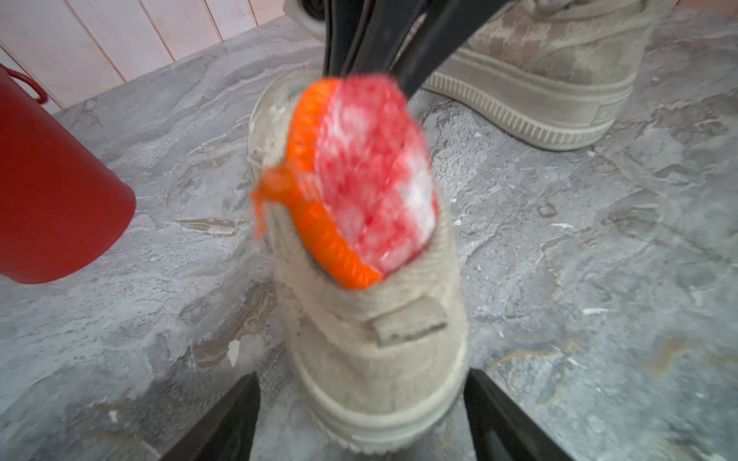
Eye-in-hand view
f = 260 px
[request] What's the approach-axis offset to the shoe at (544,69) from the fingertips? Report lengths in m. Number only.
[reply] 0.144
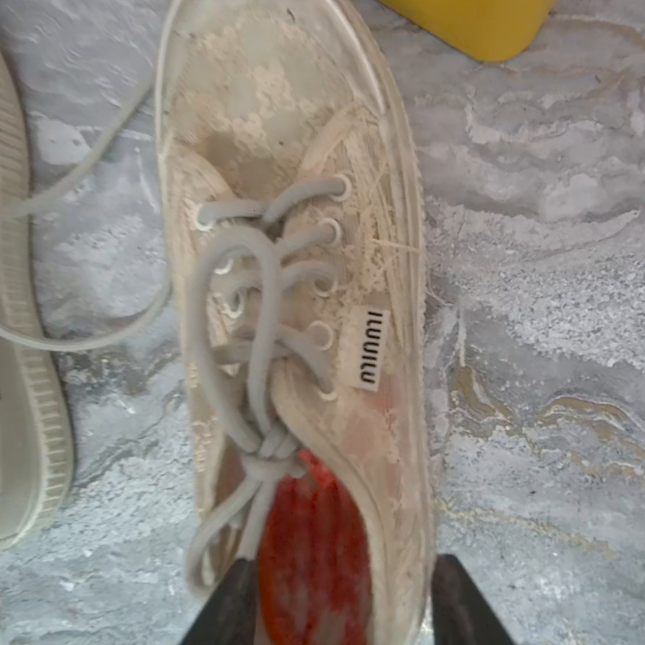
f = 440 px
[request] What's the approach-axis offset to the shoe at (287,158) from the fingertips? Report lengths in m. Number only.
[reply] 0.098
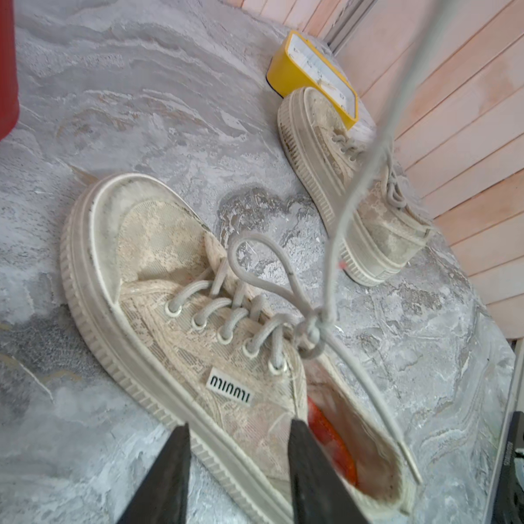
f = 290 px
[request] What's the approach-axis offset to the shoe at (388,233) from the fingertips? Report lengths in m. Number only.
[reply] 0.223
